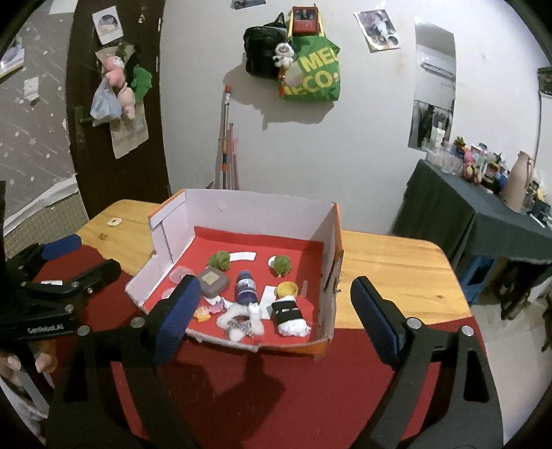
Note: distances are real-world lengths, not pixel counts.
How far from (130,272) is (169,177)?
1.54m

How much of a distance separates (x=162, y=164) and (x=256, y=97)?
95.5cm

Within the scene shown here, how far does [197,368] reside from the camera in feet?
0.66

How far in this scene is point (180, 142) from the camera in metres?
1.46

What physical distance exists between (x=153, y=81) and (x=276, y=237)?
1597mm

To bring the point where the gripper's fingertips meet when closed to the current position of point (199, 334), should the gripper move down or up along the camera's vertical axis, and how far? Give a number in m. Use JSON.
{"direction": "down", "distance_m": 0.089}

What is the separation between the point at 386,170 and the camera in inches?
46.30

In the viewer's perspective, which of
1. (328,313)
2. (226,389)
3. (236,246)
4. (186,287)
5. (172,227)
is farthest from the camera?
(236,246)

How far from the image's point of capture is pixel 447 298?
280mm

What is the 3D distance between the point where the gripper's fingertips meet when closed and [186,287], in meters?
0.06

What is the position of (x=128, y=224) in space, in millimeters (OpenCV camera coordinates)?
(-391, 11, 475)

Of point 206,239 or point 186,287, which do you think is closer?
point 186,287

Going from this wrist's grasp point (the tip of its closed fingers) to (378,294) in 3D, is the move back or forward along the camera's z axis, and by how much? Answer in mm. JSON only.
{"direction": "back", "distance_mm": 44}

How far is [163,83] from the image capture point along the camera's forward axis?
1.22 meters

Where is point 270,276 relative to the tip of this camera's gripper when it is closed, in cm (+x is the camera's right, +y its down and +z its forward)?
(-0.7, 5.6, 21.5)

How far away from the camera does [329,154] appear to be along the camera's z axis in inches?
48.61

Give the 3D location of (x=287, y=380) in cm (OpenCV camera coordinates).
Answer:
(1.6, 18.5, 19.6)

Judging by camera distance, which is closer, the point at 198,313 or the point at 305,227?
the point at 198,313

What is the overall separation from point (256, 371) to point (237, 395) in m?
0.04

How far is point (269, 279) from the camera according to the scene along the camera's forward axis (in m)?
0.34

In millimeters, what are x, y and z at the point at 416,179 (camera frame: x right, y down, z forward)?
(858, -248, 1059)

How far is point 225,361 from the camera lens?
215 mm

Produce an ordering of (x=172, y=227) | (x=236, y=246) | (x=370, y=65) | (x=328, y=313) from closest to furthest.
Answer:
(x=328, y=313) → (x=172, y=227) → (x=236, y=246) → (x=370, y=65)

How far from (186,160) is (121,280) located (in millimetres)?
1410

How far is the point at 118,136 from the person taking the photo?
1.00m

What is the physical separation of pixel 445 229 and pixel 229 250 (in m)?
0.89

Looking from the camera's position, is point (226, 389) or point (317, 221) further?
point (317, 221)
